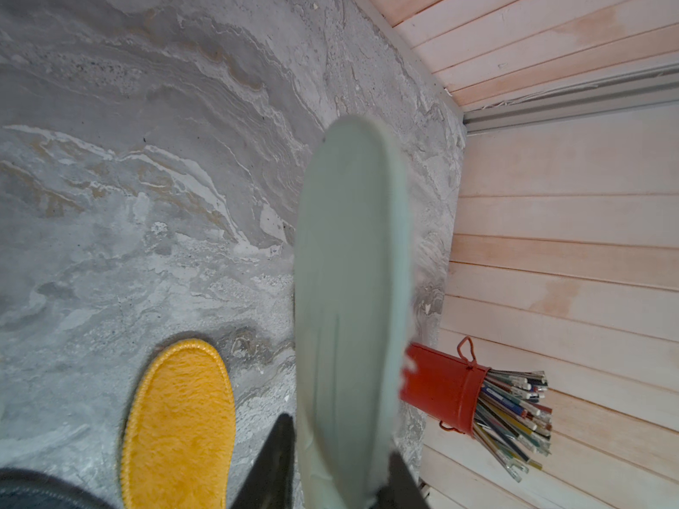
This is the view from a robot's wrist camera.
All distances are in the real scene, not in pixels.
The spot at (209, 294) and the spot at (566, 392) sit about 58.2 cm from each other.
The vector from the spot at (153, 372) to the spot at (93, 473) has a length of 6.2 cm.
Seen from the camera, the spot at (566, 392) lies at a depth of 48.9 cm.
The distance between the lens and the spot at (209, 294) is 20.9 cm.
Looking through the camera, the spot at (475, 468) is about 56.4 cm away.
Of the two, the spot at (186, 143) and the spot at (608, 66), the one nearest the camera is the spot at (186, 143).
